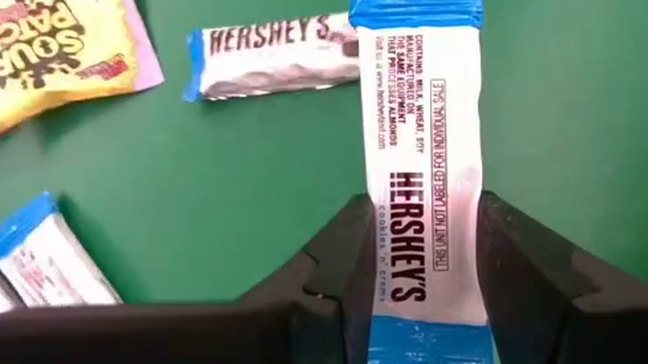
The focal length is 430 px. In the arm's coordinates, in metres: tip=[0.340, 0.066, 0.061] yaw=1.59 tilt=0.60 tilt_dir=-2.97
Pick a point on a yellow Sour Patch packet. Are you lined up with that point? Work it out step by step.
Yellow Sour Patch packet: pixel (41, 21)
Spot straight below the gripper: (421, 222)
Offset right in the picture ~ -0.155 m
Offset up in the picture ~ 0.084 m
Picture right, in the arm's axes = (cos(yaw), sin(yaw)) = (cos(1.59), sin(1.59)) = (-0.019, 1.000)
Picture up, in the arm's axes = (-sin(yaw), cos(yaw)) = (-1.000, -0.019)
Move = offset right * picture right + offset up * picture up = -0.155 * (-0.019, 1.000) + 0.084 * (-1.000, -0.019) = (-0.081, -0.157) m
Goal = tip + move = (0.340, 0.066) + (-0.081, -0.157) = (0.259, -0.091) m
Length of the move = sqrt((-0.081)**2 + (-0.157)**2) = 0.177 m
Lined up (within 0.02 m)? 0.177 >= 0.02, so no
